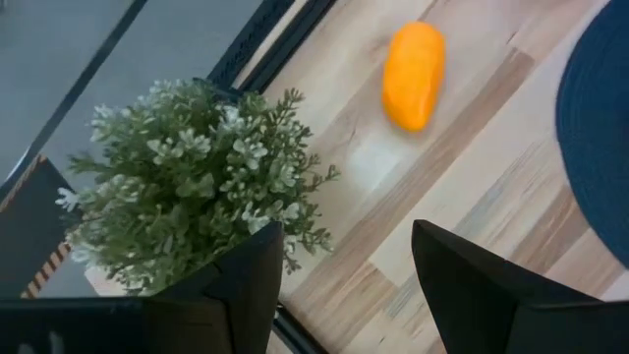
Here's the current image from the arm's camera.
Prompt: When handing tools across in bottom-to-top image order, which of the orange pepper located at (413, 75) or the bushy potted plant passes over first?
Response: The bushy potted plant.

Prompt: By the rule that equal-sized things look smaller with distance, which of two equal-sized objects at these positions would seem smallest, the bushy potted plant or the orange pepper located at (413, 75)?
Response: The orange pepper.

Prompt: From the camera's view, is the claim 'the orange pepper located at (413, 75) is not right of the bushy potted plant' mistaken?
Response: Yes.

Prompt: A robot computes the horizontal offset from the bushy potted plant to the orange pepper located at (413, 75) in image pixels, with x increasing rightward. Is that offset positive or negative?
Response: Positive.

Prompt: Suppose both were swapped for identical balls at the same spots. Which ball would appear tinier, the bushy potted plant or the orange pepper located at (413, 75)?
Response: The orange pepper.

